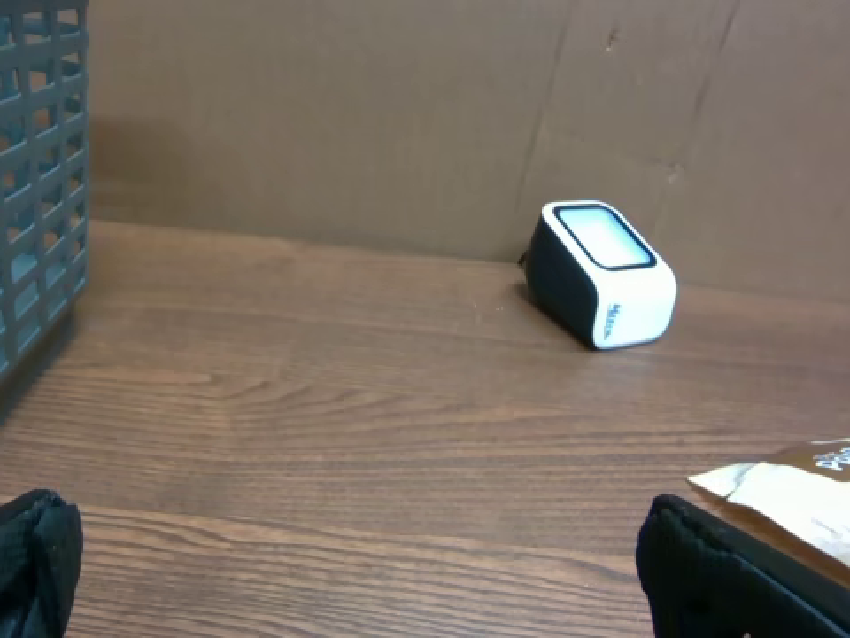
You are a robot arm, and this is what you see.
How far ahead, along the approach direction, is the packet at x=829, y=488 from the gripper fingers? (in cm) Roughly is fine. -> About 17 cm.
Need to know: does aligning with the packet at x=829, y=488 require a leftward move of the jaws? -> No.
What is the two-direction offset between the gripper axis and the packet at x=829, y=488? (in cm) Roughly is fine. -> Right by 26 cm / down by 15 cm.
